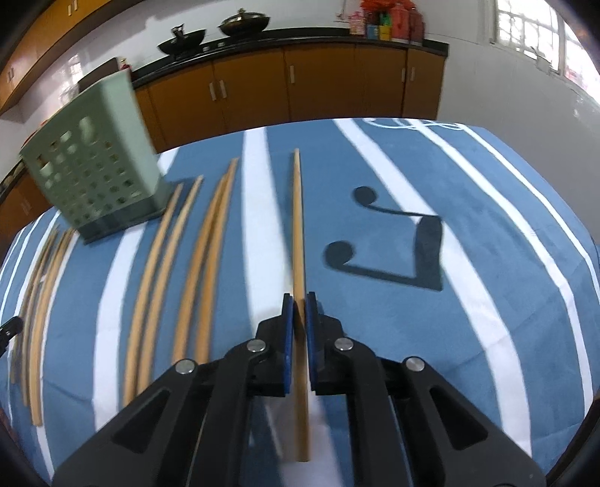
The surface at 282,419 has a depth from the camera of 91 mm.
Measured point to point, the surface at 229,184 and the surface at 171,269 are 99 mm apart.
From the camera's viewpoint, the closer of the surface at 172,130 and the surface at 267,410 is the surface at 267,410.
The estimated depth of the surface at 171,269 from the camera is 154 mm.
